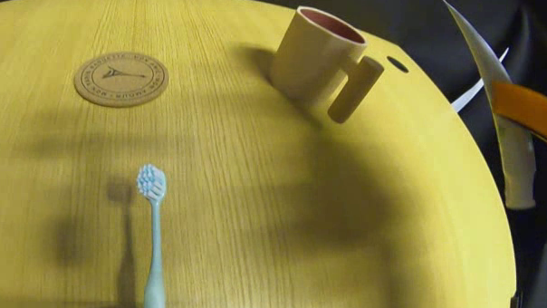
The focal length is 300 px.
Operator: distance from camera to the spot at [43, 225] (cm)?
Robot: 13.4
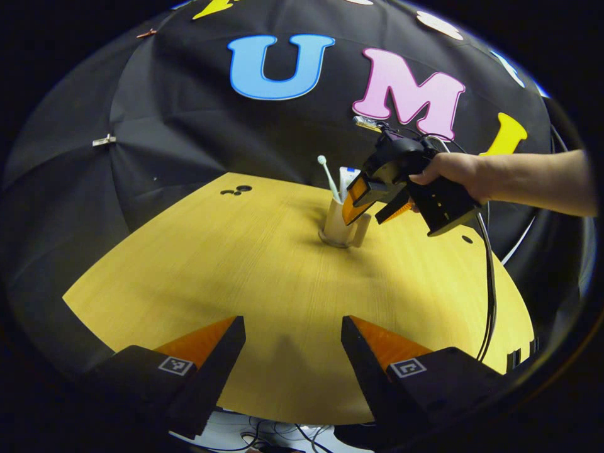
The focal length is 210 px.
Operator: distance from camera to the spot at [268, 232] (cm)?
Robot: 44.7
